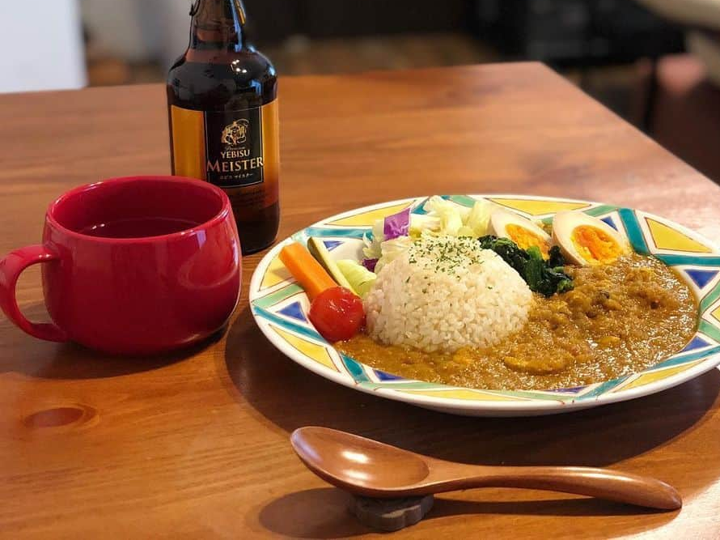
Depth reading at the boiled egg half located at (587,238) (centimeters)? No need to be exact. The camera is 89 centimeters from the boiled egg half located at (587,238).
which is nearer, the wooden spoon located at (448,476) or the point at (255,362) The wooden spoon located at (448,476), by the look of it.
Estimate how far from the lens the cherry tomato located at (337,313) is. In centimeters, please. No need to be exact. Roughly 79 centimeters.
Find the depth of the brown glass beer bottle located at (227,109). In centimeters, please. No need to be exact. About 84 centimeters from the camera.
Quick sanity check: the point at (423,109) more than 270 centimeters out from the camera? no
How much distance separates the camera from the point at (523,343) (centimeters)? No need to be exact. Estimated at 79 centimeters.
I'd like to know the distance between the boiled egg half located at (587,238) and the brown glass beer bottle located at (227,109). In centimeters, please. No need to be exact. approx 23 centimeters
